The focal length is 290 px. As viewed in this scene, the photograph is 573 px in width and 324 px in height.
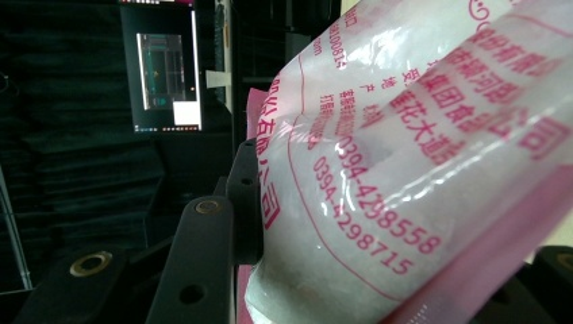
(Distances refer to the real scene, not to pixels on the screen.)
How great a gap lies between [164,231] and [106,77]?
1.12 m

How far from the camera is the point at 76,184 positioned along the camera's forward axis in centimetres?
209.1

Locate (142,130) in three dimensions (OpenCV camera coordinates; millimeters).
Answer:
(-882, -196, 1792)

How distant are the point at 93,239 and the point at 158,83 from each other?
135.9cm

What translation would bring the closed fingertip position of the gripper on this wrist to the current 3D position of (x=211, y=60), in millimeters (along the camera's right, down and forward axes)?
(-464, -622, 1663)

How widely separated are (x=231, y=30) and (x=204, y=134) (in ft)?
2.80

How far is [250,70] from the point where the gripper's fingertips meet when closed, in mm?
1955

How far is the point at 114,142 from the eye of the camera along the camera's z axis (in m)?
2.05

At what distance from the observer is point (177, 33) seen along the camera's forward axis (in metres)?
1.67

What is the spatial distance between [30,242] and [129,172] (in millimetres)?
902

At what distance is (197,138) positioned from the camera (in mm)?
2027

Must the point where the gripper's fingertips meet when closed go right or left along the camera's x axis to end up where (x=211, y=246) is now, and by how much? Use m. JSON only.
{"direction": "left", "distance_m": 0.027}

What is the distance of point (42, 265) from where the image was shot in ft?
7.18

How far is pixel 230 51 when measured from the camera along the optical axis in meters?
1.17

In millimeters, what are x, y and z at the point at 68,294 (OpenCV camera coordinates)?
(-40, 25, 54)

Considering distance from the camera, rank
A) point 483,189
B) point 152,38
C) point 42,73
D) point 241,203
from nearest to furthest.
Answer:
point 483,189 → point 241,203 → point 152,38 → point 42,73

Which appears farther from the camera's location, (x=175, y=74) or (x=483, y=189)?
(x=175, y=74)

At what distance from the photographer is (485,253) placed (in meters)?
0.06

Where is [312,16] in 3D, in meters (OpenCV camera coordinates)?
(0.102, -0.563, 1.130)

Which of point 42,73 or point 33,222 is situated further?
point 33,222

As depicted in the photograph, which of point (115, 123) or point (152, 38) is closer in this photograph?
point (152, 38)

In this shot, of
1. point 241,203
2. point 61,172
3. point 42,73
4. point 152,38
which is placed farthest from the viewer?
point 61,172

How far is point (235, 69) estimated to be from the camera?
117.3 centimetres

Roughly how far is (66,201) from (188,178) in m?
0.91

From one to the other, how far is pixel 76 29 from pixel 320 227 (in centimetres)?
239.4

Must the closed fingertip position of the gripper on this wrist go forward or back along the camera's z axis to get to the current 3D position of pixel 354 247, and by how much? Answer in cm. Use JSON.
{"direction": "back", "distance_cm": 4.6}

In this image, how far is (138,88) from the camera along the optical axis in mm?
1726
